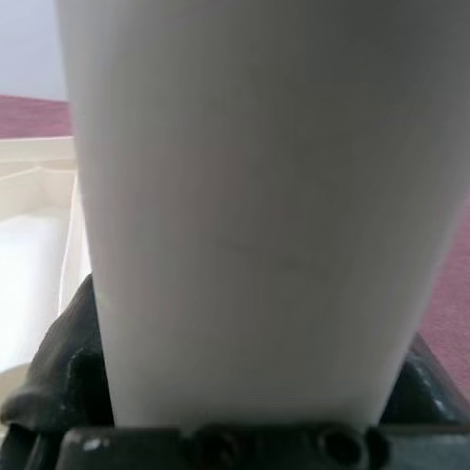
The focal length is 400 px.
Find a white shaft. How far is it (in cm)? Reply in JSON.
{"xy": [259, 197], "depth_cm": 5.2}
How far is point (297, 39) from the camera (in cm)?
4.4
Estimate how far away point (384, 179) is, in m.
0.050
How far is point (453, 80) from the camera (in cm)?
4.6
